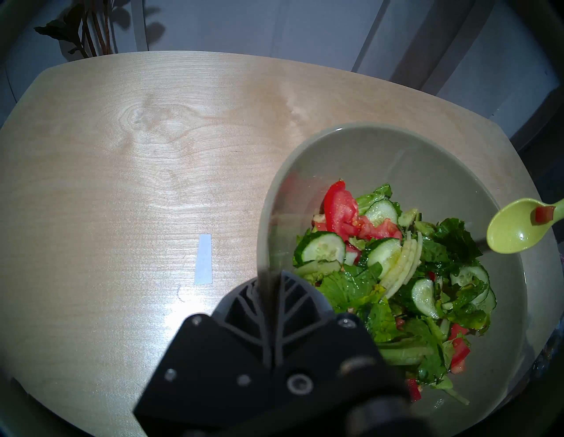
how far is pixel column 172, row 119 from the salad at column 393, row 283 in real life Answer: 29.2 centimetres
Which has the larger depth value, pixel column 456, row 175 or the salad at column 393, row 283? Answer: pixel column 456, row 175
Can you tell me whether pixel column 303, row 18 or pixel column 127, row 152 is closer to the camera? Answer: pixel column 127, row 152
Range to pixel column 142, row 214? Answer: 19.3 centimetres
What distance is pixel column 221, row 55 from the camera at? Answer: 34.2 centimetres
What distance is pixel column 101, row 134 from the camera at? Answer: 22.2 centimetres
